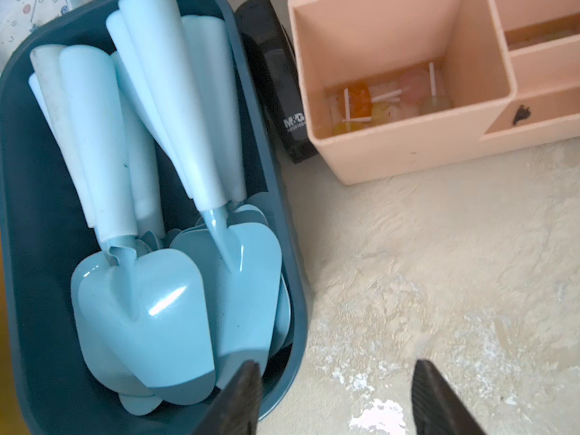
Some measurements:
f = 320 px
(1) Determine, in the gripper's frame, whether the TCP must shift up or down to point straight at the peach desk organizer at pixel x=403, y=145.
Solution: Up.
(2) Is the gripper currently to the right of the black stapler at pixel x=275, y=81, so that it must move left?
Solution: Yes.
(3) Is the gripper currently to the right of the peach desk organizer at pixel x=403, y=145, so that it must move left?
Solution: No.
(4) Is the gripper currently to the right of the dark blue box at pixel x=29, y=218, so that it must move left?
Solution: Yes.
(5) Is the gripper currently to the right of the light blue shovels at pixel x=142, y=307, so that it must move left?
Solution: Yes.
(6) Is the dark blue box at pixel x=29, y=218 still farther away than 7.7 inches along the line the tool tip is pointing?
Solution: No.
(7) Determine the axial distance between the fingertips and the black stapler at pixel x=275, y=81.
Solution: 6.2 inches.
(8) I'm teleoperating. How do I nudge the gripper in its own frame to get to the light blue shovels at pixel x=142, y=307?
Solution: Left by 4.1 inches, down by 1.3 inches and forward by 2.6 inches.
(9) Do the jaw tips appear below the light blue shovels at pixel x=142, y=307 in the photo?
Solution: Yes.
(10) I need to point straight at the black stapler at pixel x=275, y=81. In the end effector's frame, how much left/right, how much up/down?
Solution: Left by 1.6 inches and up by 2.5 inches.
